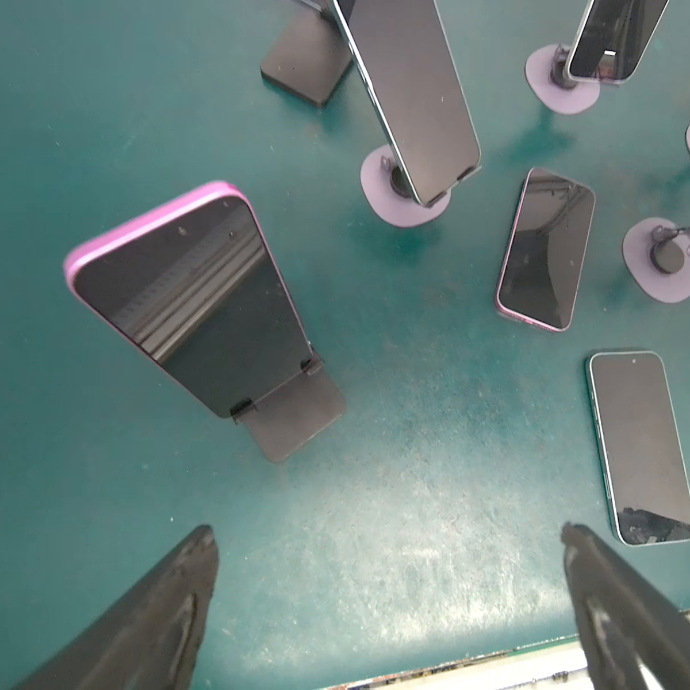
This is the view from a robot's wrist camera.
how much to move the arm left or right and up or down so it lines up with the pink-edged phone at <189, 299>
(in meters)
Answer: left: 0.086 and up: 0.023
Compute the lateral displacement of the black phone stand at <300, 418> from the center of the fingertips. (in meters)
Answer: left: 0.064
Is the black phone stand at <300, 418> beyond where the jaws end up after a 0.1 m advance along their pointing direction?
Answer: yes
